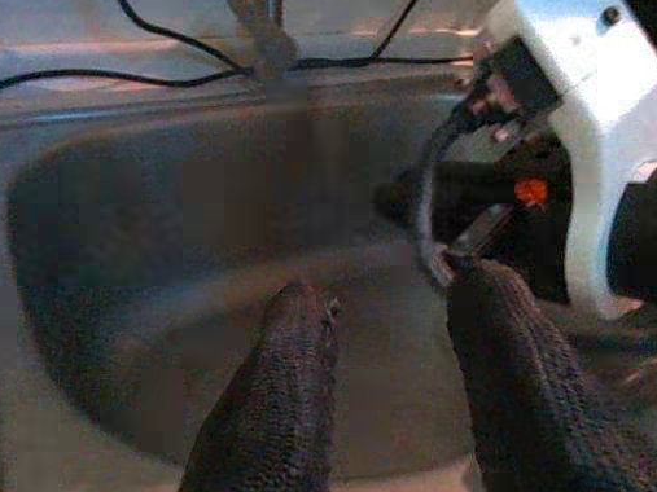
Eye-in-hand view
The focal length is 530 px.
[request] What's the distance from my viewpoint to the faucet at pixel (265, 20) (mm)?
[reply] 419
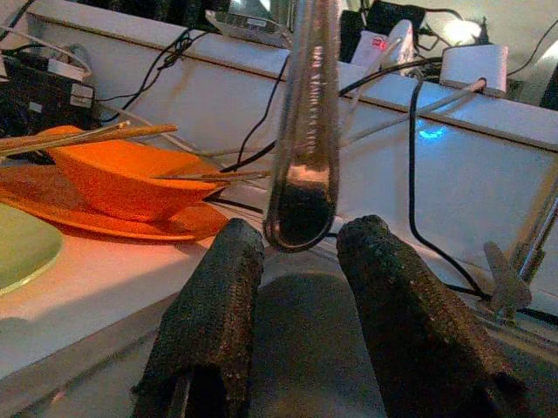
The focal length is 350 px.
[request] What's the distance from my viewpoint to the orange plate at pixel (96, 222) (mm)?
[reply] 302
